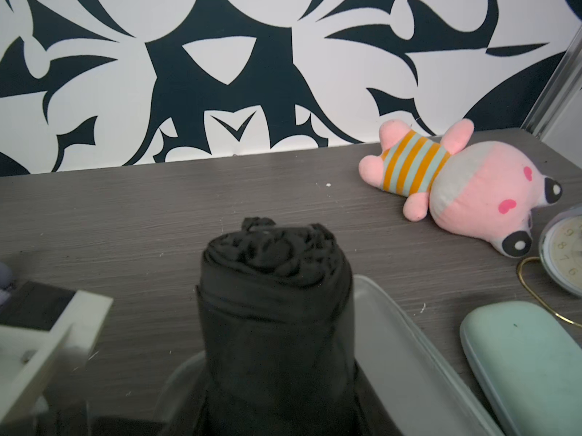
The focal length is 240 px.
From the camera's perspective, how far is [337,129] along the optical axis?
493 mm

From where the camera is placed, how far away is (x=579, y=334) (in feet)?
0.749

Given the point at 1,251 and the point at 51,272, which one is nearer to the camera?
the point at 51,272

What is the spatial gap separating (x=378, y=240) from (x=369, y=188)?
0.100 meters

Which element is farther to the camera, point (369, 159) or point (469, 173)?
point (369, 159)

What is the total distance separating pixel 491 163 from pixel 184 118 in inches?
18.47

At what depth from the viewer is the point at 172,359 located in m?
0.232

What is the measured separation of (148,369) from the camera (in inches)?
8.93

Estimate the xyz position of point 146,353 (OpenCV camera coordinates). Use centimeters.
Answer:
(-14.1, 12.4, 23.7)

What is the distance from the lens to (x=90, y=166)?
492 millimetres

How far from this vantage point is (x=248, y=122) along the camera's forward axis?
1.536ft

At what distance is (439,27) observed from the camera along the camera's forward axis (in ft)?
1.318

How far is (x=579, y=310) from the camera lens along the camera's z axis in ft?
0.792

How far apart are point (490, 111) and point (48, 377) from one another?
0.698 m

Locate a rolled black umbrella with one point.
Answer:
[274,302]

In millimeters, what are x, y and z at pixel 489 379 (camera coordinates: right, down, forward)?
(152, 116, 187)

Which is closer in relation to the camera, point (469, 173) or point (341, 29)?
point (469, 173)

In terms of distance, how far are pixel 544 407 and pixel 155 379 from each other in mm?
299
